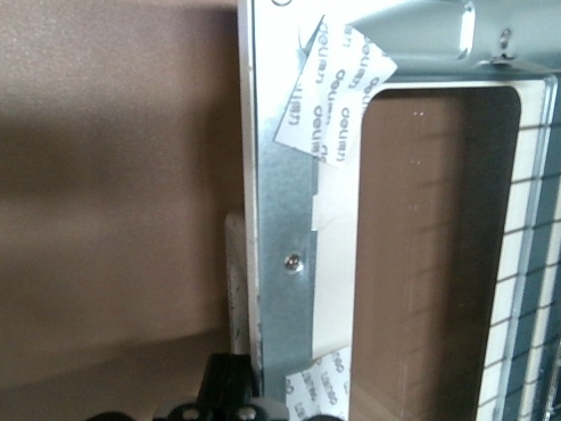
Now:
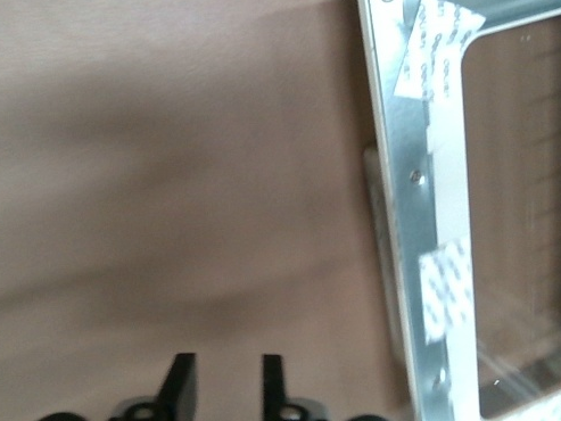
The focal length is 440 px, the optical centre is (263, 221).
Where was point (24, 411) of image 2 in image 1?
out of view
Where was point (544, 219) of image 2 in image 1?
[420, 317]
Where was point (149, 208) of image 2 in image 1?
out of view
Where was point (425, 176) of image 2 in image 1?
[304, 263]
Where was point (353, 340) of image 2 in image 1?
out of view
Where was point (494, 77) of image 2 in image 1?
[386, 150]
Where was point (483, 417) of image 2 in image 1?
out of view
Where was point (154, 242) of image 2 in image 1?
out of view
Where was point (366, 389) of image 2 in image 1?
out of view
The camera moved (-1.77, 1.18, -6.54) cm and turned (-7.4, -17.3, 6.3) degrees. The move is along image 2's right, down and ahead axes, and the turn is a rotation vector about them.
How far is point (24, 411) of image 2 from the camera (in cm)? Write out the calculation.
Match in image 1: out of view, so can't triangulate
Estimated depth ≈ 20.7 cm
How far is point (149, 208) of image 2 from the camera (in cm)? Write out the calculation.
Match in image 1: out of view, so can't triangulate
Estimated depth ≈ 19.8 cm
